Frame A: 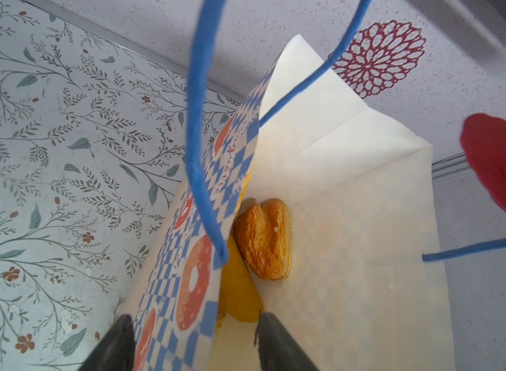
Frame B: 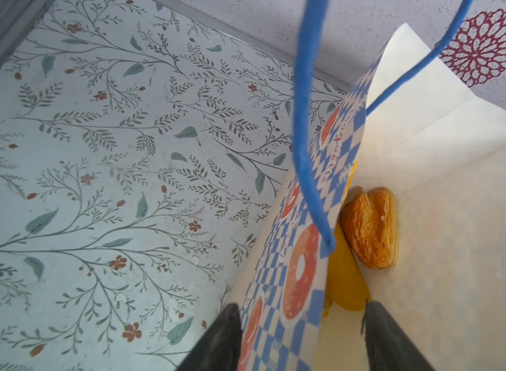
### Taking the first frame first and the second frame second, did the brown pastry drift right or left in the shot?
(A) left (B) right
(B) right

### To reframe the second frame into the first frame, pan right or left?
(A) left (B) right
(B) right

